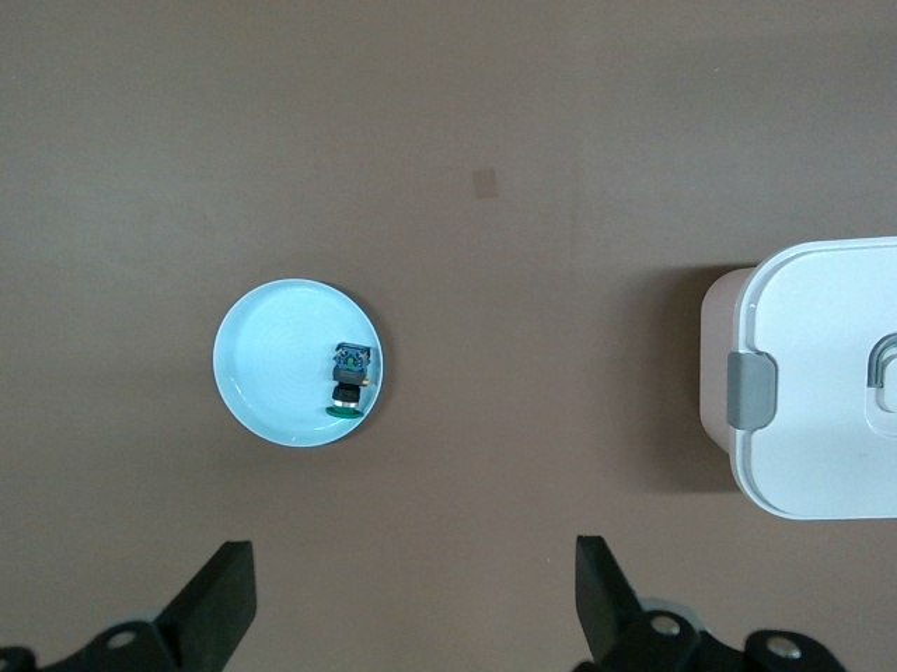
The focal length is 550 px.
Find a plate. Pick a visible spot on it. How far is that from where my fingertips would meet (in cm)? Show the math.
Where the fingertips would meet: at (419, 546), depth ≈ 16.4 cm
Plate: at (278, 336), depth ≈ 59.6 cm
Ahead = object depth - fingertip depth = 59.6 - 16.4 = 43.2 cm
Right of the fingertips ≈ -18.2 cm
Down from the fingertips ≈ -6.8 cm
Distance = sqrt(ahead^2 + right^2 + down^2) = sqrt(43.2^2 + (-18.2)^2 + (-6.8)^2) = 47.4 cm
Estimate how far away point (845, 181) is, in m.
0.565
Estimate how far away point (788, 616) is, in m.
0.632
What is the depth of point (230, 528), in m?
0.631
